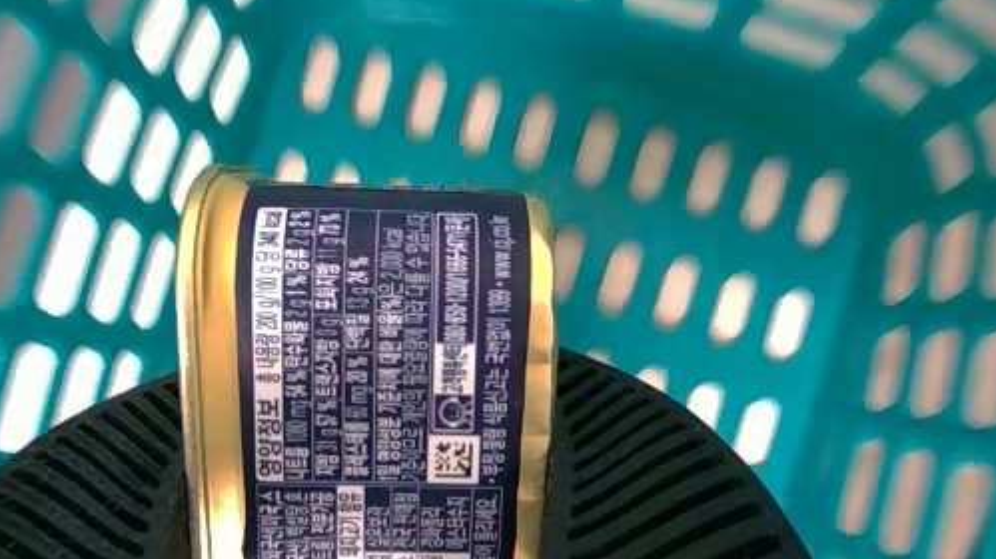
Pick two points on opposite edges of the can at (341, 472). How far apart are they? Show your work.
Real size ≈ 4.7 cm
Edge pixels: (190, 478), (545, 466)
Size in pixels = sqrt((545 - 190)^2 + (478 - 466)^2) = 355 px
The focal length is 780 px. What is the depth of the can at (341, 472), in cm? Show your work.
Distance = focal length * real size / size in pixels = 780 * 4.7 / 355 = 10.3 cm
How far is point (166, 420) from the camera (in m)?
0.11
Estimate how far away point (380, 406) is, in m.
0.10
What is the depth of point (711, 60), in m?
0.22
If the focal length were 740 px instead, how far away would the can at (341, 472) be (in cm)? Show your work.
Distance = focal length * real size / size in pixels = 740 * 4.7 / 355 = 9.8 cm
